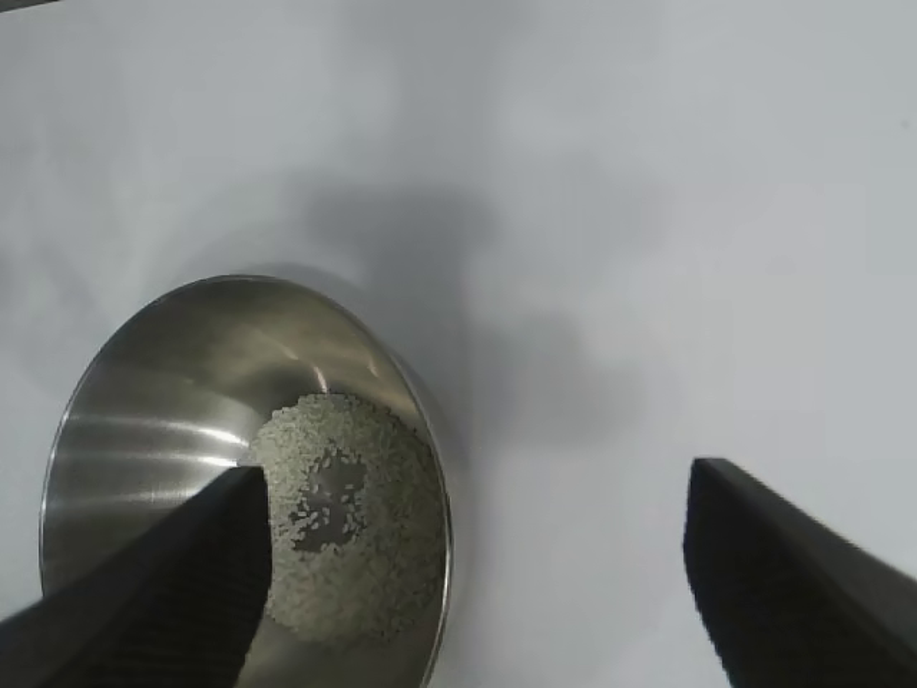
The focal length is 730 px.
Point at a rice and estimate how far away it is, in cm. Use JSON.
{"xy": [351, 476], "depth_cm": 35.5}
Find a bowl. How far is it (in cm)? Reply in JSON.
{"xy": [166, 409], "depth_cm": 33.7}
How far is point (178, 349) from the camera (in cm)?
32.3
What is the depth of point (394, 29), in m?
0.40
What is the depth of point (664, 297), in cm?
32.4
